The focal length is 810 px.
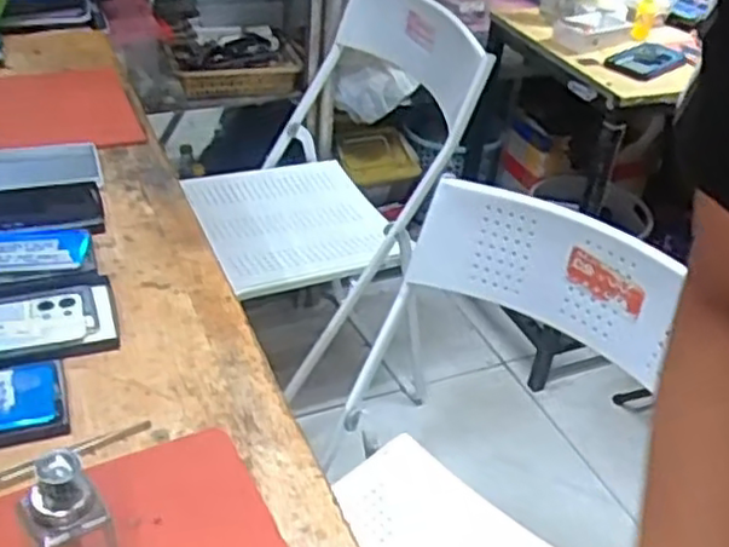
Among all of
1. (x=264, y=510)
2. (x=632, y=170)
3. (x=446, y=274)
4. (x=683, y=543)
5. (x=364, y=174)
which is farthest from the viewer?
(x=632, y=170)

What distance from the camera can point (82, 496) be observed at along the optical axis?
0.52m

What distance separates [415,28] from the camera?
4.553 feet

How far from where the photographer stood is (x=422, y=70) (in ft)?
4.67

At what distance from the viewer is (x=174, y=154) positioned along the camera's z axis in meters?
1.77

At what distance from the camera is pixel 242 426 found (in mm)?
712

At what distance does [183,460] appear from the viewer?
668 mm

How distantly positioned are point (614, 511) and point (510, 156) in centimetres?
81.2

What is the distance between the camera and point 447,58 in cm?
128.1

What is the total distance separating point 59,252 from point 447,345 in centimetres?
111.8

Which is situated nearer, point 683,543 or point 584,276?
point 683,543

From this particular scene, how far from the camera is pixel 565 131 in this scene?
1.81 metres

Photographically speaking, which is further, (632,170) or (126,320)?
(632,170)

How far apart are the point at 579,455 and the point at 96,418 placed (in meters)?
1.15

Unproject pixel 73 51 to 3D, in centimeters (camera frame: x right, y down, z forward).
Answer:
(-42.6, -32.5, 120.9)

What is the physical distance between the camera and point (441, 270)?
95.3cm

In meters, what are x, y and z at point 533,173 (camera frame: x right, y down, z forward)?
(0.396, -0.233, 1.891)

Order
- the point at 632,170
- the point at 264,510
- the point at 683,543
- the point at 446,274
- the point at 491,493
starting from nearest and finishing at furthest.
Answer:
the point at 683,543, the point at 264,510, the point at 446,274, the point at 491,493, the point at 632,170

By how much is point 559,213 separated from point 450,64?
0.49 meters

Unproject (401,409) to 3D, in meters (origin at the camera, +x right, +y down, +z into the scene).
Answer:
(0.078, 0.281, 1.677)

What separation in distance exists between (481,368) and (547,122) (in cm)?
56.8

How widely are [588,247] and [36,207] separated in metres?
0.59
